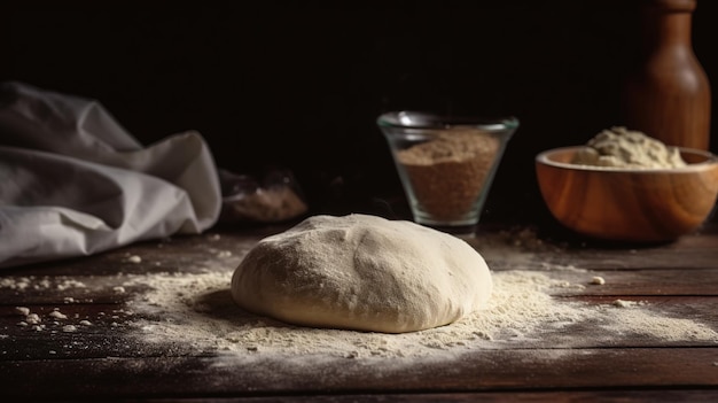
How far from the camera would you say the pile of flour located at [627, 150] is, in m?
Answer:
1.46 m.
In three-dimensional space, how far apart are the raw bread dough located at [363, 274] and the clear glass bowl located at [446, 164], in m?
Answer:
0.35 m.
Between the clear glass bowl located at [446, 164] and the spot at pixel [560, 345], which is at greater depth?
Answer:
The clear glass bowl located at [446, 164].
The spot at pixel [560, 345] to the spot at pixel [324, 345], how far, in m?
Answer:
0.19 m.
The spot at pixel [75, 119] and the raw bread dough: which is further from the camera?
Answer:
The spot at pixel [75, 119].
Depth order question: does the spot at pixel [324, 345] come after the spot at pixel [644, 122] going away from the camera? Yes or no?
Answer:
No.
